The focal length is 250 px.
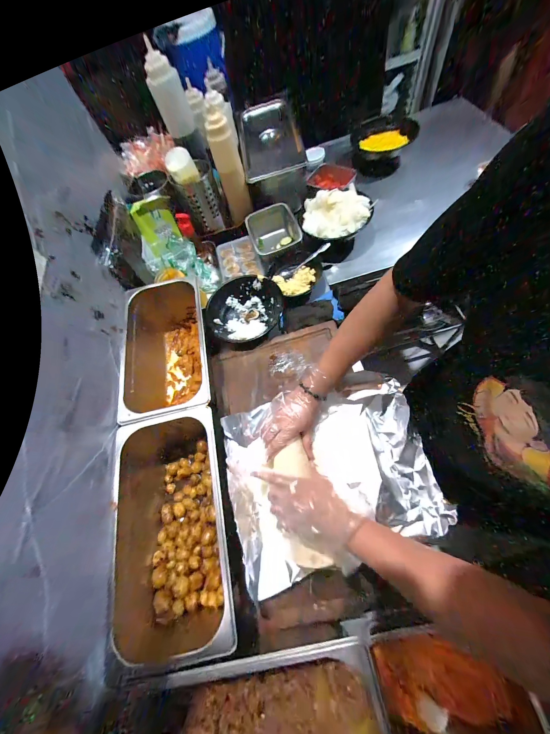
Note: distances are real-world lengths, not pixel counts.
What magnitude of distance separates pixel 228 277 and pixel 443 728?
3.005ft

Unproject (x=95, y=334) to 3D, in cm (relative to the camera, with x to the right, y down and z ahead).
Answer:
(-33.6, -6.1, 47.4)

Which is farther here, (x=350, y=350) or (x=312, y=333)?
(x=312, y=333)

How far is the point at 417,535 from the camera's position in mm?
395

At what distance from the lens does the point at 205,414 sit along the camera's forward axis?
0.444m

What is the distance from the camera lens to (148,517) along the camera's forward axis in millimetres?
468

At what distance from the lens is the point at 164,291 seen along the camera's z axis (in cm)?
60.6

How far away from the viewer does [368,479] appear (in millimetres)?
439

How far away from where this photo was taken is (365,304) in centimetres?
41.5

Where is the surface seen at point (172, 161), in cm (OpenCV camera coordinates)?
(-26.1, -52.3, 64.3)

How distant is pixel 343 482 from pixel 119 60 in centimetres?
104.2

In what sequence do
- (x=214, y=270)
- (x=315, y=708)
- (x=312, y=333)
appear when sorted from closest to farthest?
(x=315, y=708), (x=312, y=333), (x=214, y=270)

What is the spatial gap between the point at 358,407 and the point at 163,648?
46.7cm

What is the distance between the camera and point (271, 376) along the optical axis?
1.844ft

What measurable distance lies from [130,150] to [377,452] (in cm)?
107.0

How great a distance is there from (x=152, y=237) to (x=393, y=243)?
2.148ft

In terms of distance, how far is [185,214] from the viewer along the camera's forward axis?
668 mm

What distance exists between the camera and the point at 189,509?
1.602ft

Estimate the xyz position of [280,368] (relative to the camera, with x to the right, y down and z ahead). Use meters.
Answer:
(0.012, 0.002, 0.567)

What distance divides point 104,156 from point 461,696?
1.254 m

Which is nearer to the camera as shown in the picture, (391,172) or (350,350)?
(350,350)

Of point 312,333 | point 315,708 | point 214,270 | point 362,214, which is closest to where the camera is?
point 315,708

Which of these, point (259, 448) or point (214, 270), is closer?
point (259, 448)
